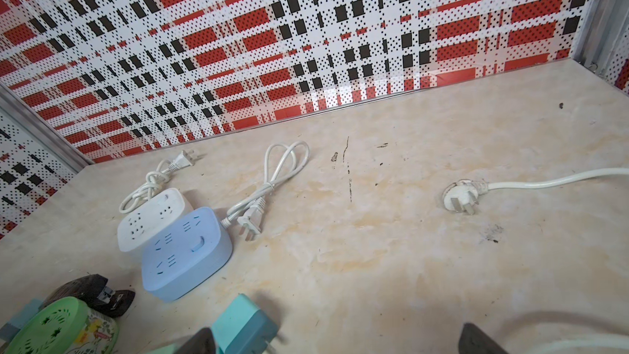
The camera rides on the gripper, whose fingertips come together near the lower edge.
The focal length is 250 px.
Operator: Which side would I find the white cube socket near (168, 205) on relative to my fingers, left or right?
Robot: left
Operator: Do the fingers need to come up or go down in the wrist cam's view to aim at the green-lidded tin near (61, 347)?
Robot: down
Operator: Ignoring left-right and up-down, how far ahead of the fingers along the gripper's pointing direction is the white cube socket near (168, 205) in m? Just the number.
Robot: 0.268
Operator: Is the green-lidded tin near (61, 347) to the gripper's left or to its right?
Robot: left
Operator: Would the gripper still be short of the green-lidded tin near (61, 347) after advancing 0.1 metres in the direction it points? Write 1 for yes and 0 for no.
Robot: 0
